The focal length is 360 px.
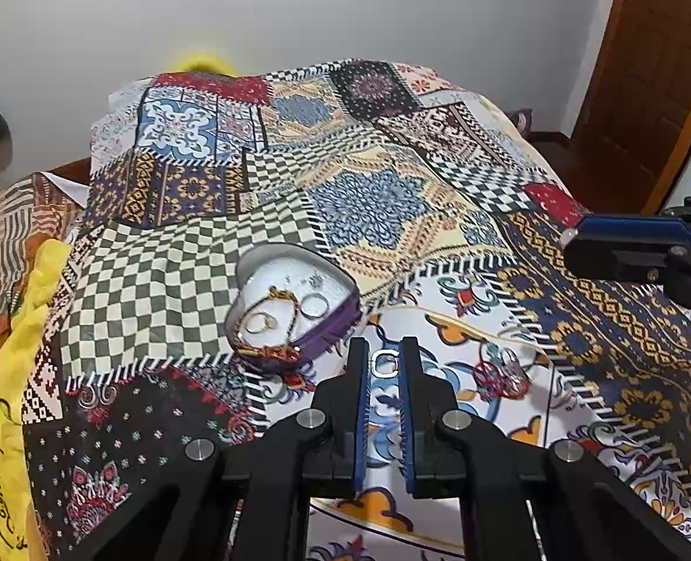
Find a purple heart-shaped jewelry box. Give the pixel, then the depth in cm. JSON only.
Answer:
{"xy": [297, 306], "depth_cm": 26.4}

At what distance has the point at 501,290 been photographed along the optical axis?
0.266 metres

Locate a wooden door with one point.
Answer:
(668, 32)

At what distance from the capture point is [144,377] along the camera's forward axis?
0.241 metres

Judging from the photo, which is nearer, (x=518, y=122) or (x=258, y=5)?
(x=258, y=5)

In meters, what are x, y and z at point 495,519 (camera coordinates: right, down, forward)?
(0.025, 0.044, 0.051)

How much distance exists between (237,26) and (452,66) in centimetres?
98.0

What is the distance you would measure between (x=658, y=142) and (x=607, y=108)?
1.349 feet

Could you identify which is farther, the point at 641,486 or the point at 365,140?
the point at 365,140

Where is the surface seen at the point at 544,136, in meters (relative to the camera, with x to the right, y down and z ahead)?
(1.239, -0.905, 1.898)

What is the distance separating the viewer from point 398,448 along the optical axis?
180mm

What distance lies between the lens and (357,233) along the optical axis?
1.125ft

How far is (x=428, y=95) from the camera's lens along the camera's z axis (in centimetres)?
66.4

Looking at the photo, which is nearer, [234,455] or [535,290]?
[234,455]

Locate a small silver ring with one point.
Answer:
[384,363]

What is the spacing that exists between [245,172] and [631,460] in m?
0.524

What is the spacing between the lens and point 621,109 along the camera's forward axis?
1.381 metres

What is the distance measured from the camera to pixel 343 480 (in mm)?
70

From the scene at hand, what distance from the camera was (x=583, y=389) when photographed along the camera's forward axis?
18.8 centimetres

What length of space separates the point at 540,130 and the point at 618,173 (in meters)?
0.580
